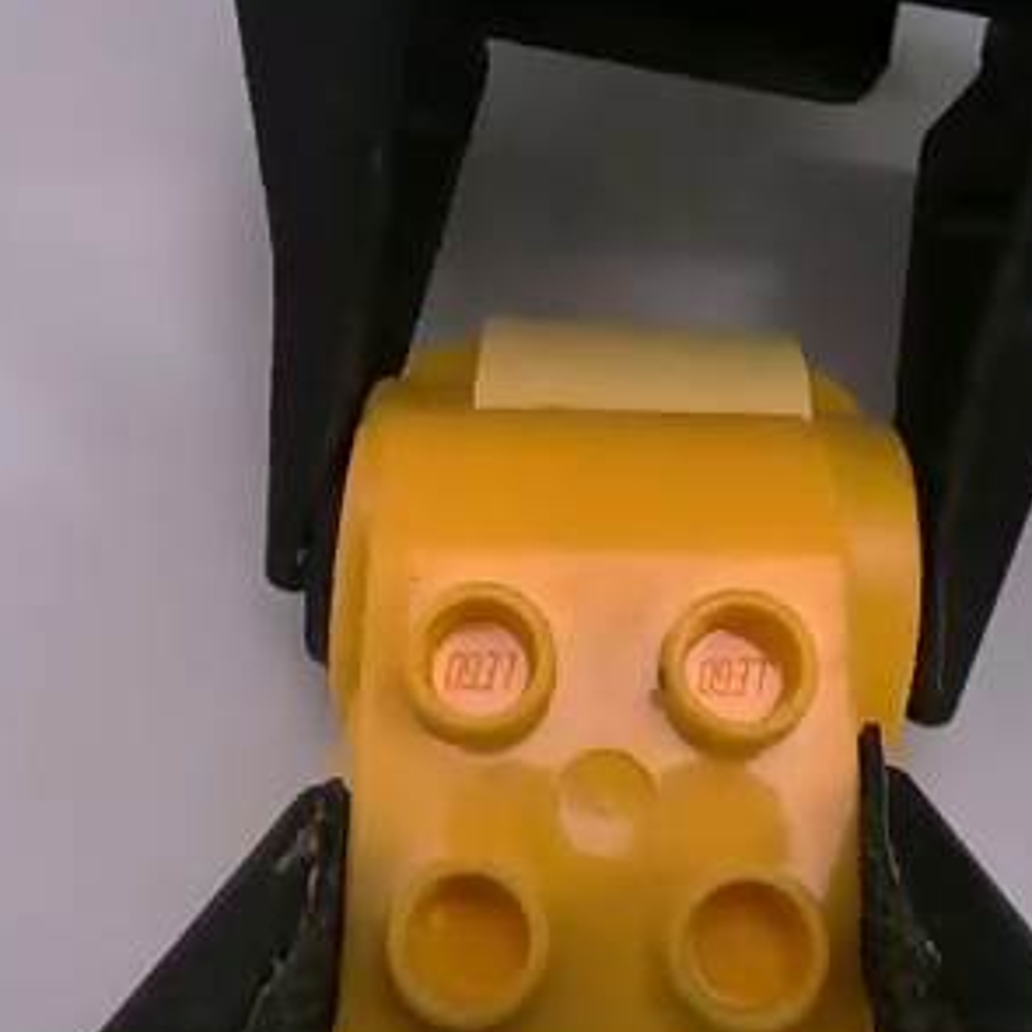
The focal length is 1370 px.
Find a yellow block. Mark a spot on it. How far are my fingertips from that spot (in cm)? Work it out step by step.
Where the fingertips would meet: at (558, 862), depth ~ 9.5 cm
Yellow block: at (627, 571), depth ~ 9.1 cm
Ahead = object depth - fingertip depth = 9.1 - 9.5 = -0.4 cm
Right of the fingertips ~ 0.5 cm
Down from the fingertips ~ -2.1 cm
Straight-line distance = sqrt(ahead**2 + right**2 + down**2) = sqrt((-0.4)**2 + 0.5**2 + (-2.1)**2) = 2.2 cm
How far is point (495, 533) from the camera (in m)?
0.093
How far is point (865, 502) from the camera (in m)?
0.105
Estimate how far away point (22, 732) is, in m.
0.148
